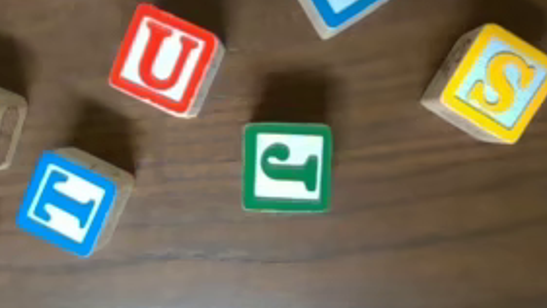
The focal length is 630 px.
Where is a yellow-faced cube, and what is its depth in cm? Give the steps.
Position in the image: (495, 78)
Opposite edges: (465, 129), (519, 39)
Size in the image = sqrt((519 - 465)**2 + (129 - 39)**2) = 105 px
Physical size ~ 3.3 cm
Distance from the camera = focal length * physical size / size in the image = 630 * 3.3 / 105 = 19.8 cm
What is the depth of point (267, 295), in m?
0.257
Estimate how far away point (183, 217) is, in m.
0.255
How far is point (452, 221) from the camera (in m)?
0.246
